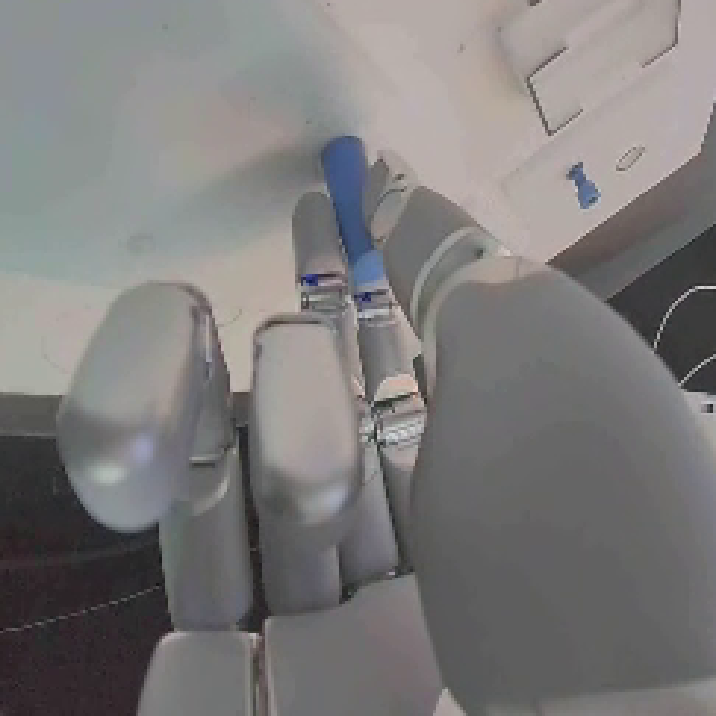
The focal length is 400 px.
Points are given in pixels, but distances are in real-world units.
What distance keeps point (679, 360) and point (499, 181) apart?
0.60m

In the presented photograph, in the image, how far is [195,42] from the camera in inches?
3.67

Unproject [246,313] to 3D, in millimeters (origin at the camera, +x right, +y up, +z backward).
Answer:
(-62, 19, -220)

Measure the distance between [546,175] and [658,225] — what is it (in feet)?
1.01

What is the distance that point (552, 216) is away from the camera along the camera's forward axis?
0.805 ft

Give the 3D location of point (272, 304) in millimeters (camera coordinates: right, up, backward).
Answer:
(-47, 23, -220)

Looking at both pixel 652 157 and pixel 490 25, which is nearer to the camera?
pixel 490 25

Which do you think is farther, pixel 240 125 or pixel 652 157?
pixel 652 157

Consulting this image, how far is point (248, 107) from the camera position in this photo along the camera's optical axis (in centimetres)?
11.7

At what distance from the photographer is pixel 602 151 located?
0.629 feet

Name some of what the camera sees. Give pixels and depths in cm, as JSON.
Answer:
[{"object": "small blue peg", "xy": [352, 219], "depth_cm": 13.3}]

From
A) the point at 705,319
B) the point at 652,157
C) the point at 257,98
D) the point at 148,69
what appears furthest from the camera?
the point at 705,319

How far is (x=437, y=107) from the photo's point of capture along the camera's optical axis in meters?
0.14

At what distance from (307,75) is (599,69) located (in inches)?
4.24

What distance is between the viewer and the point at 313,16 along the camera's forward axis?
9.7 cm

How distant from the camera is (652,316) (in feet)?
1.86

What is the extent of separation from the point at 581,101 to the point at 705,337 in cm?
65.0

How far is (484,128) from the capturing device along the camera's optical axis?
0.15 metres
